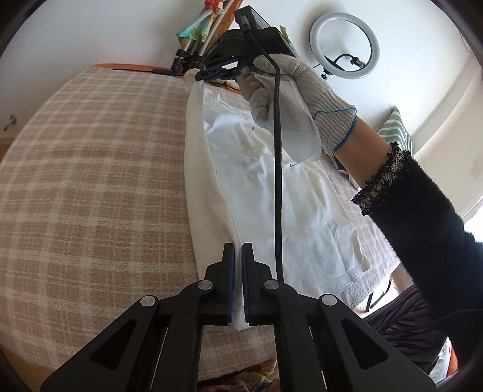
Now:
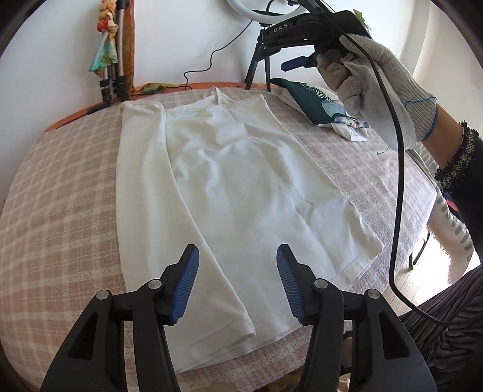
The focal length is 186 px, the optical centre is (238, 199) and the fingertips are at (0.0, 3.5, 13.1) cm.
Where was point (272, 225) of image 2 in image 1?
[316, 229]
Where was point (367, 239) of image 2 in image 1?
[362, 258]
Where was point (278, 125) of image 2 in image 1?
[318, 161]
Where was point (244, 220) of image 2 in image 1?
[301, 219]
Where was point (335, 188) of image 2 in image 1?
[348, 219]
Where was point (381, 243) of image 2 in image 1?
[369, 264]
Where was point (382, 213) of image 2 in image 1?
[370, 247]
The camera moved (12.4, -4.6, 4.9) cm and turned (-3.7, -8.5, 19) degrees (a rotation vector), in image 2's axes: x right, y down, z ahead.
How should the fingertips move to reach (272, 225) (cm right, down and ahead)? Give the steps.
Match in image 1: (316, 229)
Lens distortion: too large to triangulate
Depth by eye ≈ 19.1 cm
Right of the camera = (x − centre x) × depth ÷ focal length = (272 − 238) × 19.1 ÷ 186 = 3.5 cm
Down from the camera = (y − centre y) × depth ÷ focal length = (225 − 199) × 19.1 ÷ 186 = 2.7 cm
Offset = (right, down, depth) − fingertips = (3.5, 2.7, 19.1) − (0.0, 3.5, 13.1) = (3.5, -0.8, 6.0) cm
If I closed now, would that point be between the fingertips? no
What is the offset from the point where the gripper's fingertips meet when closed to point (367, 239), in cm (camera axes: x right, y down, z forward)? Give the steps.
Match in image 1: (362, 258)
Lens distortion: too large to triangulate
Depth by eye ≈ 19.8 cm
Right of the camera ≈ 17.0 cm
Down from the camera ≈ 5.2 cm
Offset = (right, down, depth) − fingertips = (17.0, 5.2, 19.8) − (0.0, 3.5, 13.1) = (17.0, 1.7, 6.7) cm
If I closed now, would that point be between the fingertips? no
